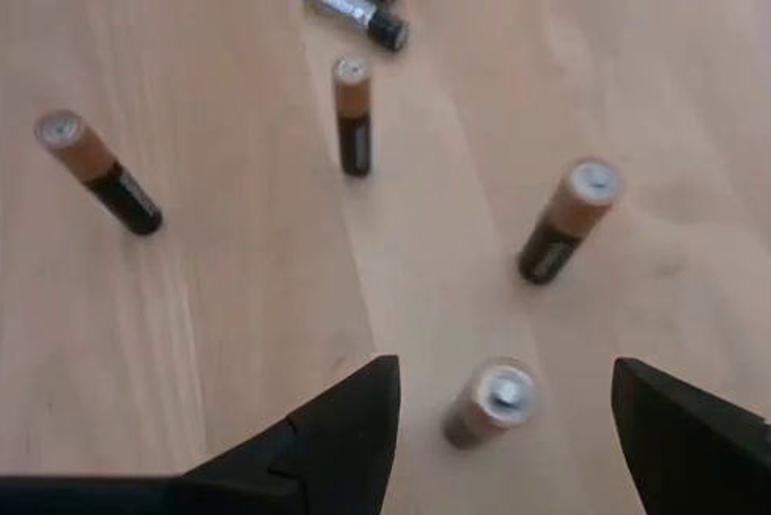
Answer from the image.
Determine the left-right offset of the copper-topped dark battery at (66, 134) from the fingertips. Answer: My estimate is 3.9 inches to the left.
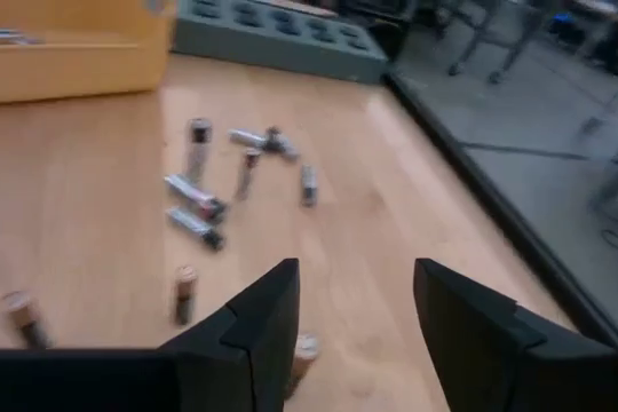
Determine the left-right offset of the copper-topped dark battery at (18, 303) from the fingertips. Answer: My estimate is 5.2 inches to the left.
